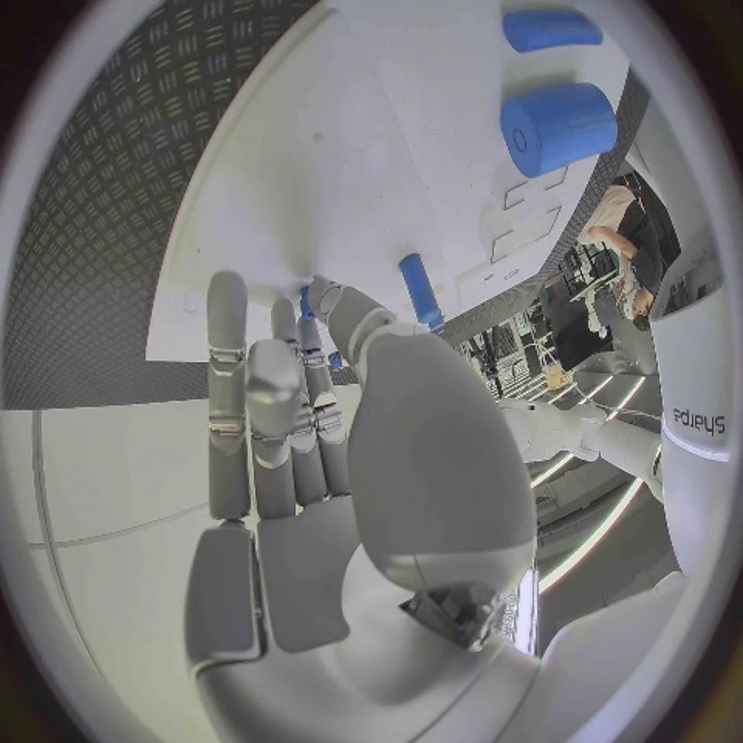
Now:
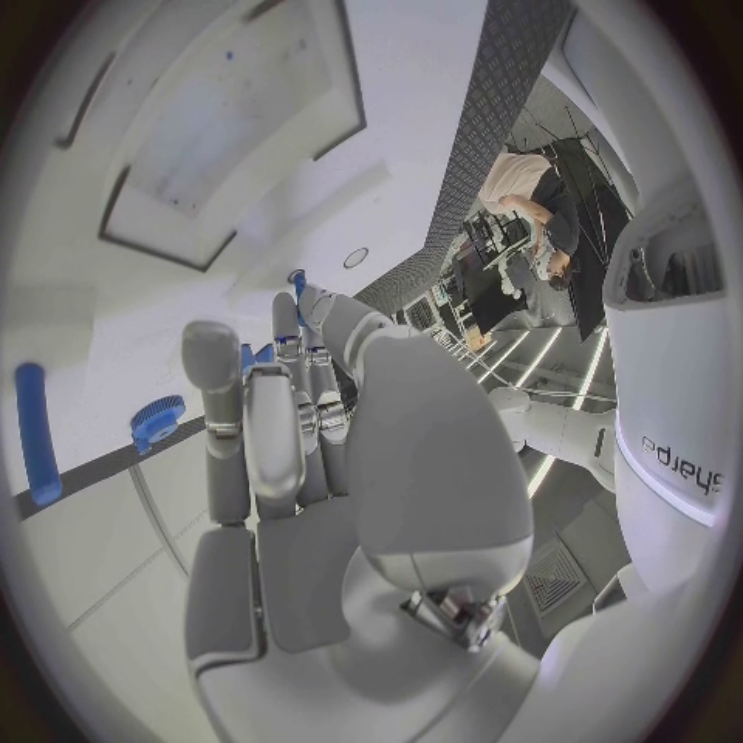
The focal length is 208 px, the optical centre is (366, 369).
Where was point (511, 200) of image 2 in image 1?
[599, 231]
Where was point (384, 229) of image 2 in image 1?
[527, 261]
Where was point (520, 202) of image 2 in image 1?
[608, 233]
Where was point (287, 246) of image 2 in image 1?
[496, 260]
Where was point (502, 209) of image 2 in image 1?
[590, 239]
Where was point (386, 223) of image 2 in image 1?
[529, 258]
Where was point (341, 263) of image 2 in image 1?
[503, 275]
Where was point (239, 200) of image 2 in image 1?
[512, 242]
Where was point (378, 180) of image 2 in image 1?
[536, 239]
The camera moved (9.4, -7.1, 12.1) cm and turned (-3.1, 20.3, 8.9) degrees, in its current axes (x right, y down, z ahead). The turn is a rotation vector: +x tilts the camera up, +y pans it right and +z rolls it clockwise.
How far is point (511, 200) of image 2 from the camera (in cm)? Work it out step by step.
In image 1: (599, 231)
Lens distortion: too large to triangulate
Depth ~ 101.9 cm
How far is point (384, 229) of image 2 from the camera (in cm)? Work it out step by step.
In image 1: (527, 261)
Lens distortion: too large to triangulate
Depth ~ 14.1 cm
